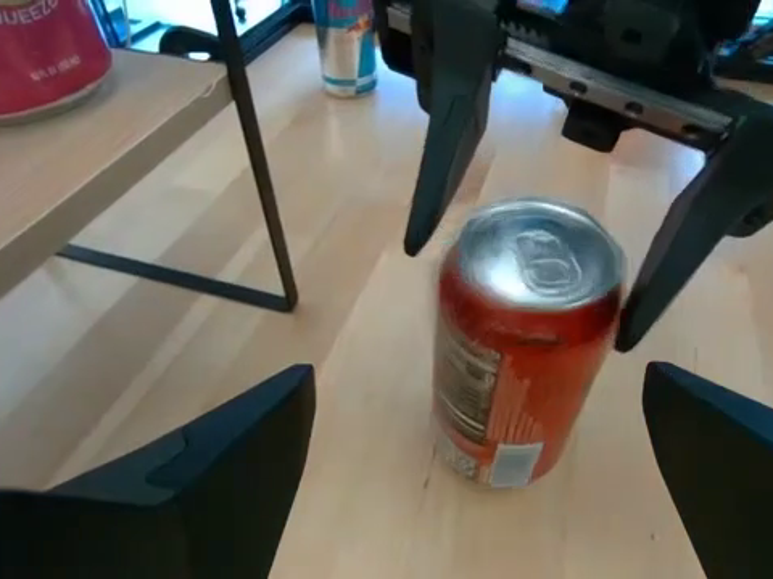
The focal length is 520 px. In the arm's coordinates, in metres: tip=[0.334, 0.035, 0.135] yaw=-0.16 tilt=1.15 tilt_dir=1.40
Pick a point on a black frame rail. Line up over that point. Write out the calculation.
Black frame rail: at (153, 272)
Spot straight below the gripper: below the image
Error right in the image ≈ -0.180 m
Error up in the image ≈ 0.186 m
Image right, in the arm's axes = (cos(yaw), sin(yaw)) = (cos(-0.16), sin(-0.16)) = (0.987, -0.159)
Image up, in the arm's axes = (-sin(yaw), cos(yaw)) = (0.159, 0.987)
Move = error right × image right + error up × image up = -0.180 × (0.987, -0.159) + 0.186 × (0.159, 0.987) = (-0.148, 0.212) m
Goal = tip + move = (0.334, 0.035) + (-0.148, 0.212) = (0.186, 0.247) m
Distance to move = √((-0.148)² + 0.212²) = 0.259 m
Lined up before the move (within 0.02 m)? 0.259 ≥ 0.02, so no
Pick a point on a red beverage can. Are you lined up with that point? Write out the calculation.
Red beverage can: at (533, 262)
Spot straight below the gripper: below the image
Error right in the image ≈ 0.025 m
Error up in the image ≈ 0.057 m
Image right, in the arm's axes = (cos(yaw), sin(yaw)) = (cos(-0.16), sin(-0.16)) = (0.987, -0.159)
Image up, in the arm's axes = (-sin(yaw), cos(yaw)) = (0.159, 0.987)
Move = error right × image right + error up × image up = 0.025 × (0.987, -0.159) + 0.057 × (0.159, 0.987) = (0.034, 0.052) m
Goal = tip + move = (0.334, 0.035) + (0.034, 0.052) = (0.368, 0.087) m
Distance to move = √(0.034² + 0.052²) = 0.062 m
Lined up (within 0.02 m)? 0.062 ≥ 0.02, so no
